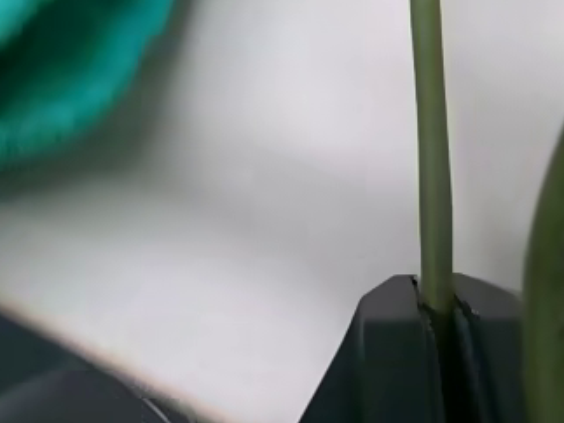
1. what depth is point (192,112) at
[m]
0.130m
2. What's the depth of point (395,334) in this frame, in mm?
73mm
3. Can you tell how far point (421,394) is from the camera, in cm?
6.5cm
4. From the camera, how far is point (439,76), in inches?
3.3in
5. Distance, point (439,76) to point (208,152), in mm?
54mm
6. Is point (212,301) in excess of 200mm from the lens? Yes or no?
no
